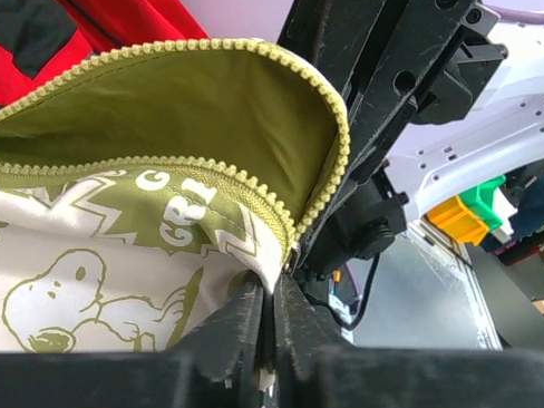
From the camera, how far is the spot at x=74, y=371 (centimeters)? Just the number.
3.3

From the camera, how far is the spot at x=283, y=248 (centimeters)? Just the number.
13.2

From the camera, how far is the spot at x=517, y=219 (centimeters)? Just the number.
150.2

